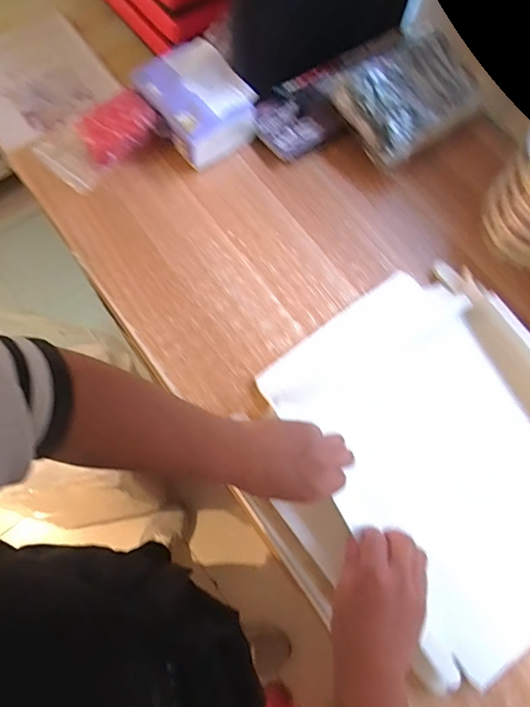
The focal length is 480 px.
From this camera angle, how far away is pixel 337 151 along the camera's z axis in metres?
0.63

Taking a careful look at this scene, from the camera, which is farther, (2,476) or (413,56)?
(413,56)

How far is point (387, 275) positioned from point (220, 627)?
42.6cm

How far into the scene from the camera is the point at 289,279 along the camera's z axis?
0.58 meters

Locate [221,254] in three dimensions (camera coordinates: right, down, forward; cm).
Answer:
(-5.4, -12.2, 58.6)

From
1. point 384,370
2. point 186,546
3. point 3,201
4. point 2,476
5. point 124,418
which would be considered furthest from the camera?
point 3,201

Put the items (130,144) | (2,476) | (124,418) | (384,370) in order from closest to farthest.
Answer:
(2,476) < (124,418) < (384,370) < (130,144)

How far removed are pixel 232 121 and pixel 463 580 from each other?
1.911 ft

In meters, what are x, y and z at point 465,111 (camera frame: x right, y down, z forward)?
(0.267, -0.322, 0.632)

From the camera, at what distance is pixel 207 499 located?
1.22 metres

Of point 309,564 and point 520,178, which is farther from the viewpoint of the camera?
point 520,178

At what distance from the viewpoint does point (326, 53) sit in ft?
2.13

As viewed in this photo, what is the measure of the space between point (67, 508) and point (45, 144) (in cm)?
77.6

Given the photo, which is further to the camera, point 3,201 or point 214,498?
point 3,201

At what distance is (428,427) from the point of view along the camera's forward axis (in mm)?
532

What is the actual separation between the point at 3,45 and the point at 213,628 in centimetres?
92.1

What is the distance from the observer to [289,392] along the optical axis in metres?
0.52

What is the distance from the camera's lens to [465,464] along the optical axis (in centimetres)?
52.1

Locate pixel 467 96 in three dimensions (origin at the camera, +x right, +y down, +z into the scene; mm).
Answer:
(270, -341, 631)

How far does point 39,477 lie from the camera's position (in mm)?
775

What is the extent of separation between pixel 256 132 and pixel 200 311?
0.857 ft

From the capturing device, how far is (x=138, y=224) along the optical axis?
57.7 centimetres

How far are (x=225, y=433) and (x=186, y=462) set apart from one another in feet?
0.12
